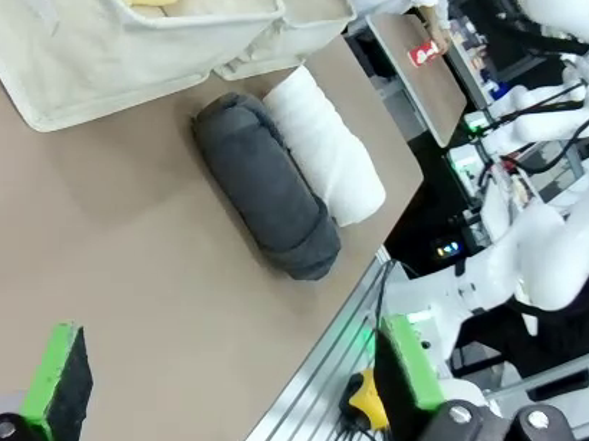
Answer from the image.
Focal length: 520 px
How far away does the dark grey towel sit from the point where this was shot (inches)? Number only. 20.0
Does the dark grey towel measure wider than 5 in across? Write 1 for yes and 0 for no. 0
What is the longest dimension of the dark grey towel (inches)? Number only. 8.2
